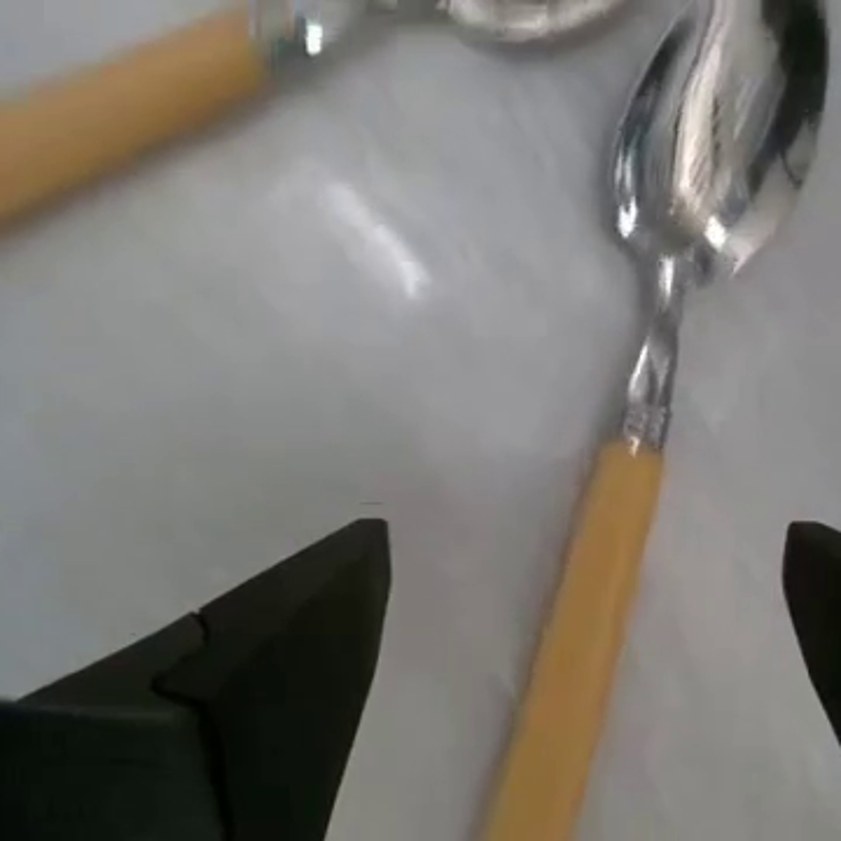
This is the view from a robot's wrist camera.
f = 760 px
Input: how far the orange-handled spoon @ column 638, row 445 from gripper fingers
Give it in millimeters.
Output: Approximately 58 mm
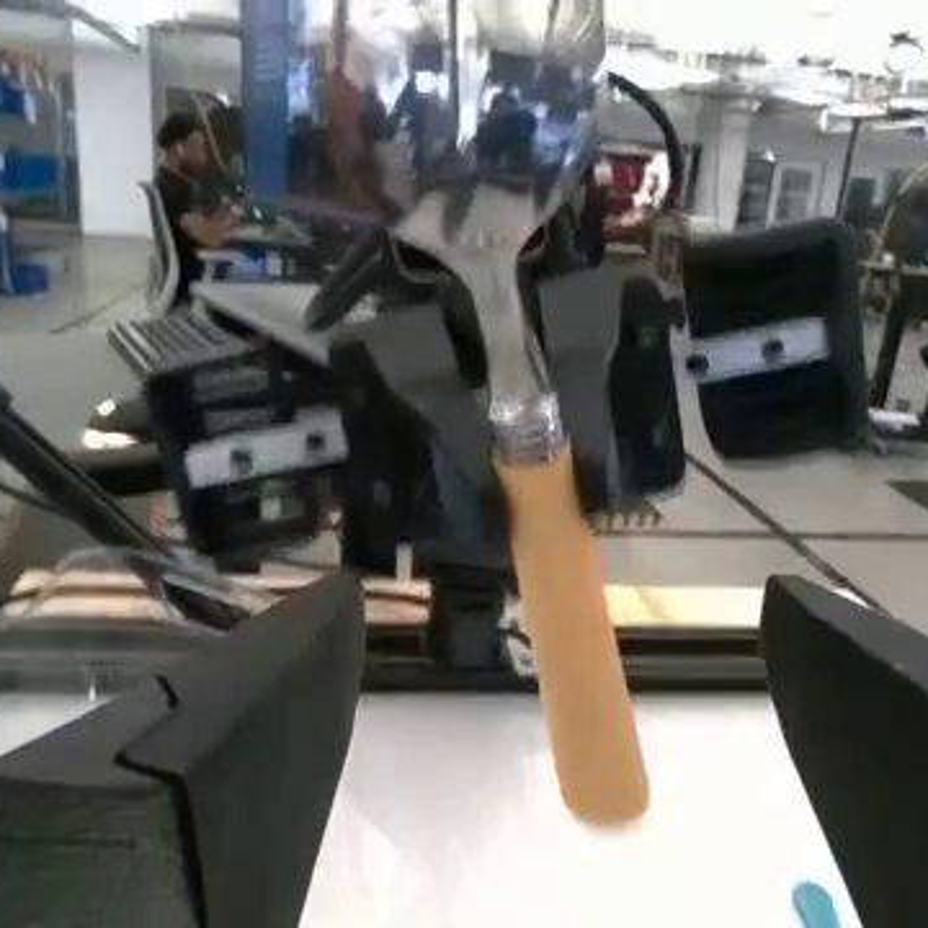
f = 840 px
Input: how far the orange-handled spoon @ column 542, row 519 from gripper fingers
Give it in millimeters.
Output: Approximately 42 mm
